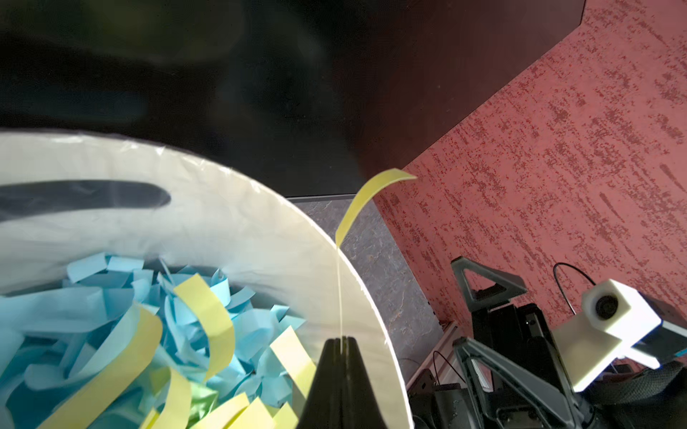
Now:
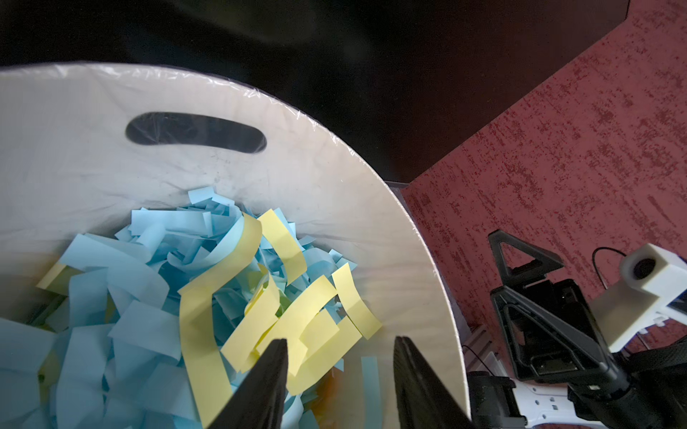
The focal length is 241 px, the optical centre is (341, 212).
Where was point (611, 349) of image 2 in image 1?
[576, 389]
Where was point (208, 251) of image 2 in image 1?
[93, 350]
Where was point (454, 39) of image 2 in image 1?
[402, 53]
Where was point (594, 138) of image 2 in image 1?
[551, 136]
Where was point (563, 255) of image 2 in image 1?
[525, 252]
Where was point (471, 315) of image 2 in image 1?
[442, 313]
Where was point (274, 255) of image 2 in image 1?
[199, 327]
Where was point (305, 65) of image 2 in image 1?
[213, 95]
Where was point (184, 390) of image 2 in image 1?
out of view
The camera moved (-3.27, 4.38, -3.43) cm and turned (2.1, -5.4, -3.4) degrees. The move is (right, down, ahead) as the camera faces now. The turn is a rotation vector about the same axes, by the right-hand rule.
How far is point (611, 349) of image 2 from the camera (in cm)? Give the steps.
Match in image 1: (576, 389)
Lens distortion: small, but non-square pixels can throw off triangulation
Depth by eye ≈ 20.8 cm
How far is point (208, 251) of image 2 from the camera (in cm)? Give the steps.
Match in image 1: (93, 350)
Lens distortion: small, but non-square pixels can throw off triangulation
Depth by eye ≈ 18.6 cm
